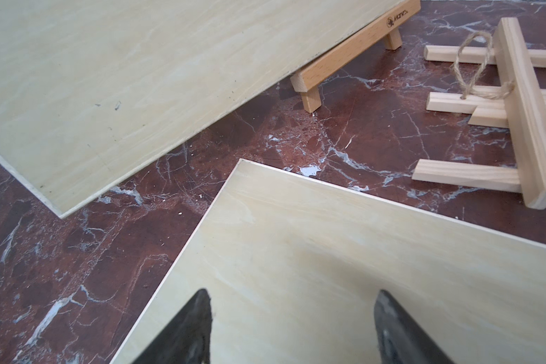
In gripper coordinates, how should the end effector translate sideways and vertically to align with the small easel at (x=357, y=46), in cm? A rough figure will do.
7cm right, then 8cm up.
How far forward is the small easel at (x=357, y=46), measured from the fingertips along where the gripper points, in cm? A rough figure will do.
23cm.
